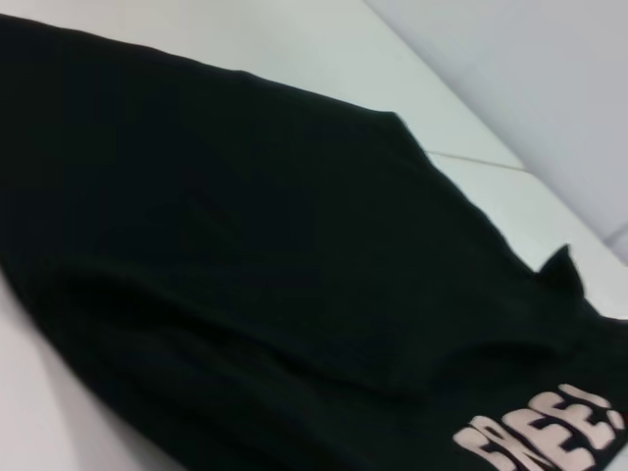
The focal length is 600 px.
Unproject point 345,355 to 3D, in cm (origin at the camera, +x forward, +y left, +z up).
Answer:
(33.5, -2.1, -6.5)

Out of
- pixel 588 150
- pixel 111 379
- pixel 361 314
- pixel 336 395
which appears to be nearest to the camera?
pixel 111 379

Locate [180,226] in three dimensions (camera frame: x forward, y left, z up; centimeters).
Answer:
(34.1, 7.3, 0.7)

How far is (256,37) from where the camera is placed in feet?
2.210

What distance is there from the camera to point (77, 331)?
0.826 ft

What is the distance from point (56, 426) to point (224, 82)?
0.354m

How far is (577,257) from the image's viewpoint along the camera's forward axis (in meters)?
0.771

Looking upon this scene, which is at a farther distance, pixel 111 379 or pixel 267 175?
pixel 267 175

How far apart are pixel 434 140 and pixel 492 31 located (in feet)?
1.242

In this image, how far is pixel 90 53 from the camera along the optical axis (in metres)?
0.425

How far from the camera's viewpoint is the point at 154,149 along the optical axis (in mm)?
382

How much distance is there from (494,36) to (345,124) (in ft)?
1.881

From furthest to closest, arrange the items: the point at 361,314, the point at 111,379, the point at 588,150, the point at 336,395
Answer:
the point at 588,150 → the point at 361,314 → the point at 336,395 → the point at 111,379

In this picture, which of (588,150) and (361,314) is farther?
(588,150)

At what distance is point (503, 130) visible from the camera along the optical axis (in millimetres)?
1035

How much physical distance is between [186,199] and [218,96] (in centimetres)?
15.5

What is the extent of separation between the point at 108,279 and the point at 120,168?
0.317 feet

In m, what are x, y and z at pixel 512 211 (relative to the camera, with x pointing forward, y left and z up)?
(0.759, -0.259, 0.035)

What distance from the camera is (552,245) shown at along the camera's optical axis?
0.752 m

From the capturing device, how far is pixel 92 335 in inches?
9.93

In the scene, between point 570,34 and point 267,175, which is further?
point 570,34

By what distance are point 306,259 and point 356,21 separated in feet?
2.452

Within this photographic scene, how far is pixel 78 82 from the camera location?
388mm
